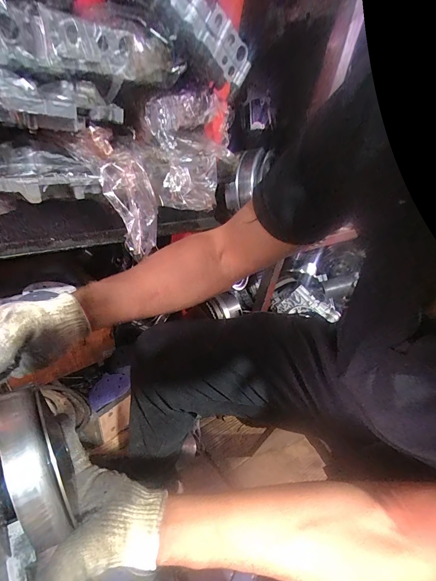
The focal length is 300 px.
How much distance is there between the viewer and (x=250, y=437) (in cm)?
84.1

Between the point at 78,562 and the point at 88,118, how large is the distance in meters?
0.493

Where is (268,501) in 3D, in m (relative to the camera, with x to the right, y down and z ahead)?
(0.048, 0.202, 0.265)

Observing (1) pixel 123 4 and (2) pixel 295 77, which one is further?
(2) pixel 295 77

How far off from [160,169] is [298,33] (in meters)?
0.337

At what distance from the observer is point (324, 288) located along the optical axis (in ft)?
3.884

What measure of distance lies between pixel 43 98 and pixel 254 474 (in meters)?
0.877

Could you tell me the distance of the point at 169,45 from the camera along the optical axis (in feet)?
1.560

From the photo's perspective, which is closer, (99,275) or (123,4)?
(123,4)

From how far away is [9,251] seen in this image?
51.4 centimetres

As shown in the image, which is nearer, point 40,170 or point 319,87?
point 40,170

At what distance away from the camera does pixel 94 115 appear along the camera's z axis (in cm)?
42.8

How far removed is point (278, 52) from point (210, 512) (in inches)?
29.32

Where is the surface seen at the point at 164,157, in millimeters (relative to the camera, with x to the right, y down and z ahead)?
(-98, -223, 576)

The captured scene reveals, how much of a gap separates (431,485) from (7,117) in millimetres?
578

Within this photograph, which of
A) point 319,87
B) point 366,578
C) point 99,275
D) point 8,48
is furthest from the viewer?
point 99,275

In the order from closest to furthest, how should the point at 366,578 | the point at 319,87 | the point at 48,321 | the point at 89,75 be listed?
the point at 366,578
the point at 48,321
the point at 89,75
the point at 319,87

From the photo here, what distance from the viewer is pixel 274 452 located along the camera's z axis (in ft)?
2.715

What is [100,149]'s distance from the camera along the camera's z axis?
1.469 feet

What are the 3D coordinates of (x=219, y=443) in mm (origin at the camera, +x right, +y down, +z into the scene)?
(3, 442, 810)

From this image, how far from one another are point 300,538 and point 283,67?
0.737 meters

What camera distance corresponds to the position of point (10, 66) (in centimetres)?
39.0

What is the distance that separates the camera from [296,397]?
1.441ft
